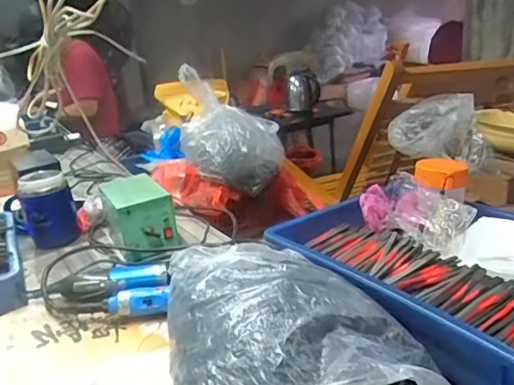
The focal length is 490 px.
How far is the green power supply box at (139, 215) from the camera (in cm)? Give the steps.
Edge pixels: (131, 175), (146, 249)
Actual size ≈ 12.7 cm
Size in pixels = sqrt((146 - 131)^2 + (249 - 175)^2) = 76 px
Depth = focal length * actual size / size in pixels = 490 * 12.7 / 76 = 81.9 cm
